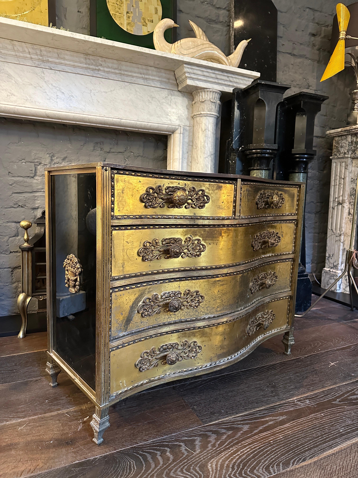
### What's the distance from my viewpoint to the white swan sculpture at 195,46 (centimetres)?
Roughly 183.3 cm

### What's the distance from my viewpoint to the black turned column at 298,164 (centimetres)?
Roughly 209.7 cm

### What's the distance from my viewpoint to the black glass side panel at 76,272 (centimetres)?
Roughly 119.7 cm

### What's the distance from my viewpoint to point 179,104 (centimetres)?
Roughly 194.0 cm

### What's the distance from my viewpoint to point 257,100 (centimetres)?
Roughly 190.4 cm

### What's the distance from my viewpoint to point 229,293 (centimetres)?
Roughly 131.6 cm

